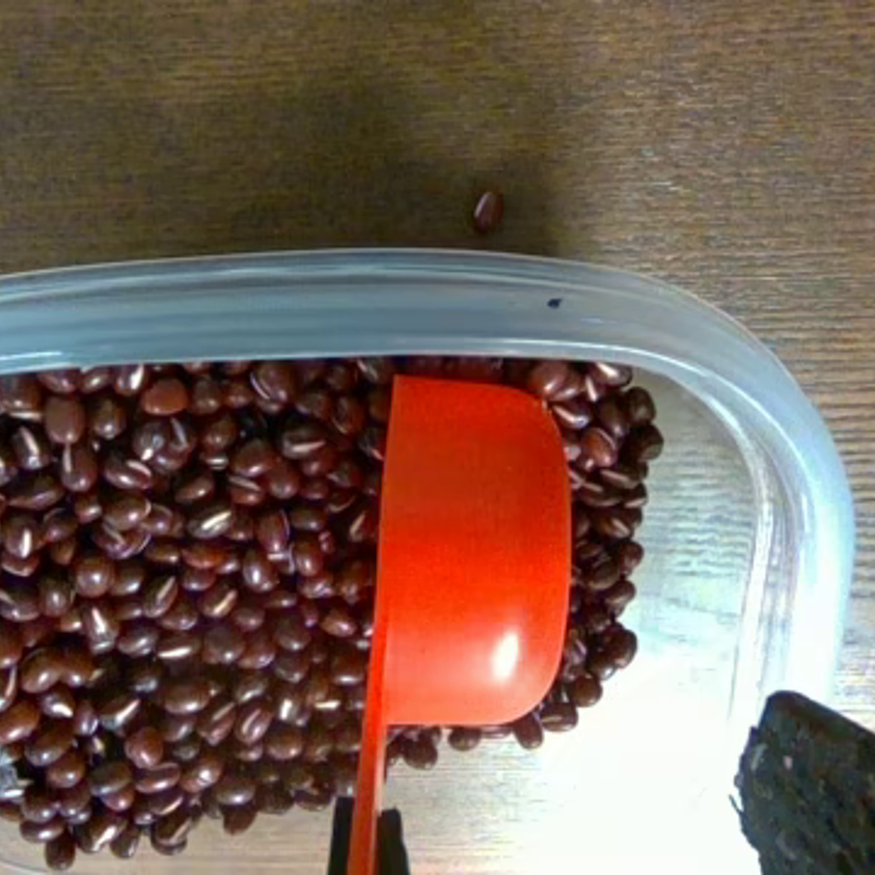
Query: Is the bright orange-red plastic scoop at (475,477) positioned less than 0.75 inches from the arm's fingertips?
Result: No
